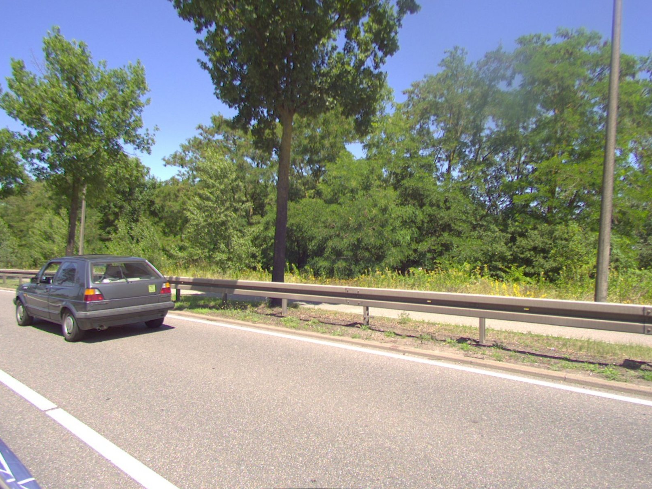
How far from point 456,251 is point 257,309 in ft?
39.1

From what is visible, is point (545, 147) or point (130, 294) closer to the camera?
point (130, 294)

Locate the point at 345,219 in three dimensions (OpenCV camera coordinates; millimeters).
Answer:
(843, -1085, 17845)

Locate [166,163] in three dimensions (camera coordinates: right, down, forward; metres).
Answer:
(-10.94, -5.40, 27.64)

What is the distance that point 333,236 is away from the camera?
18.0 meters

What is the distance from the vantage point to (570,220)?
1675cm

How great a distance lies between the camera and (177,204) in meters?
35.4

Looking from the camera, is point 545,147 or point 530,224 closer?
point 530,224

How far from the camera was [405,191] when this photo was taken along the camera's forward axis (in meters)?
19.8

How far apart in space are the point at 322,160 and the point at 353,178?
4552 millimetres

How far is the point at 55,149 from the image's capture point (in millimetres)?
15380

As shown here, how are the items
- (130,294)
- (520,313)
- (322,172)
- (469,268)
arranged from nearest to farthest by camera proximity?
(520,313) < (130,294) < (469,268) < (322,172)

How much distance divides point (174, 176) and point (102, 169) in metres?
15.8

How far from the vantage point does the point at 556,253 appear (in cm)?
1418

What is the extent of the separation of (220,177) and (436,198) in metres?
11.5

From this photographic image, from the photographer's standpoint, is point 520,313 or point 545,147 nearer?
point 520,313

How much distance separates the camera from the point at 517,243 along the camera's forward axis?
17.4 m

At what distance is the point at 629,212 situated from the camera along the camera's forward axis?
18.3 m

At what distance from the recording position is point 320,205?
20.2 metres

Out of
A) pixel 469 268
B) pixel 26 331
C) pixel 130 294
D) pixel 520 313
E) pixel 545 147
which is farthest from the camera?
pixel 545 147

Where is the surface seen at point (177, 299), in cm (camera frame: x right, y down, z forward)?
(-227, 81, 613)

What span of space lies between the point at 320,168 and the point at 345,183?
4528mm

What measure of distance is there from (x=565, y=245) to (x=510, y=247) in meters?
3.22
